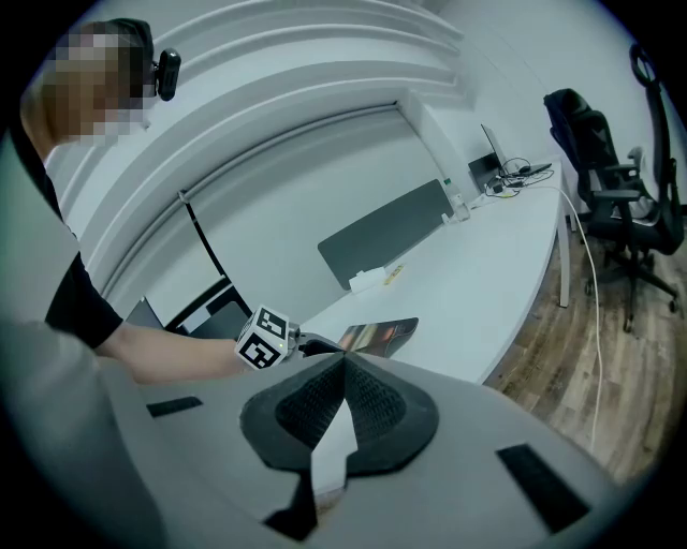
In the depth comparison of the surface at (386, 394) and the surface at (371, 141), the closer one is the surface at (386, 394).
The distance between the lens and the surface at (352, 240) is 70 cm.
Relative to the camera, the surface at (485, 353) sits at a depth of 17 cm.
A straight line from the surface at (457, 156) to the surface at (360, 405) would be 153 cm long.
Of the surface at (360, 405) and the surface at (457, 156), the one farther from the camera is the surface at (457, 156).
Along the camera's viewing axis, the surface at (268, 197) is 85 cm out.
